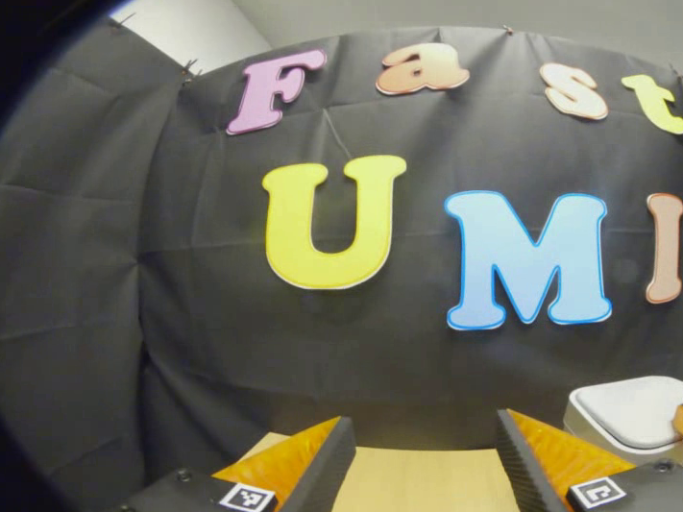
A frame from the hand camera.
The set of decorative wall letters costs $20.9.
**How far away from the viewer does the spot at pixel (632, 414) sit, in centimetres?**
20.2

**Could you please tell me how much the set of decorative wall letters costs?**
It costs $20.9.

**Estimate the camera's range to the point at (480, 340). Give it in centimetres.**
54.0

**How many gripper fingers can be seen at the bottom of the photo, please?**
Two fingers

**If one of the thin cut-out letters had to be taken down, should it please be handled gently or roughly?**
Gently

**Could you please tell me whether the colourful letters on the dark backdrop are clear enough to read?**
Yes, they are clear enough to read, though the picture is slightly soft.

